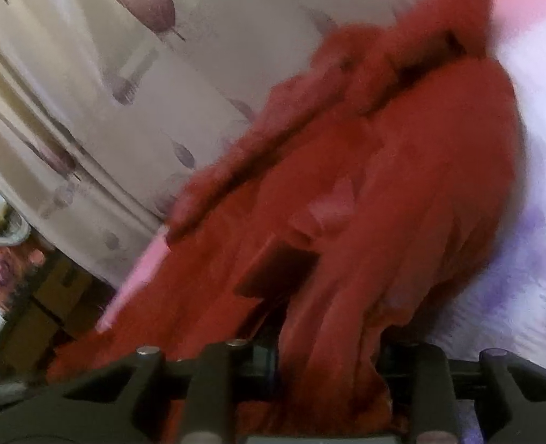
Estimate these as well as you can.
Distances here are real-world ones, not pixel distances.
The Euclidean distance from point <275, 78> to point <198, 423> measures 74.7 cm.
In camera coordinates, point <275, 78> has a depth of 74.2 cm.
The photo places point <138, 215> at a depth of 106.6 cm.
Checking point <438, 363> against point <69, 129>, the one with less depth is point <438, 363>.
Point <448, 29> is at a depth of 28.6 cm.
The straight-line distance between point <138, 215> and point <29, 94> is 45.9 cm.
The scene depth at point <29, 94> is 89.0 cm.
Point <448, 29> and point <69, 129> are 93.5 cm apart.
